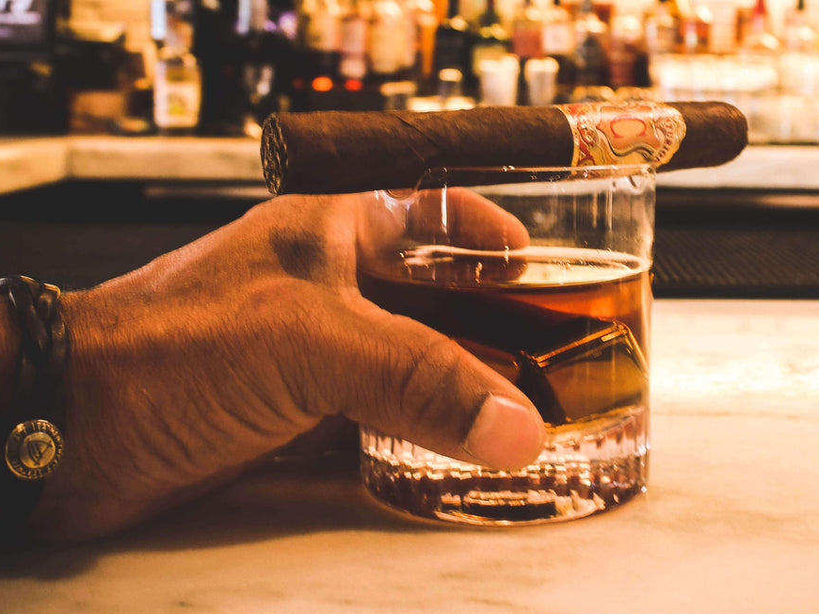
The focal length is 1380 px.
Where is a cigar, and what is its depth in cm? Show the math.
Position in the image: (493, 142)
Opposite edges: (260, 155), (746, 126)
Size in pixels = sqrt((746 - 260)**2 + (155 - 126)**2) = 487 px
True size ~ 13.5 cm
Distance from the camera = focal length * true size / size in pixels = 1380 * 13.5 / 487 = 38.3 cm
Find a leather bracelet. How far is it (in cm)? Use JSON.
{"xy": [23, 420], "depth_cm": 36.9}
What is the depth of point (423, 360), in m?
0.37
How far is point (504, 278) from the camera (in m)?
0.41
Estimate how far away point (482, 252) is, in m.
0.41
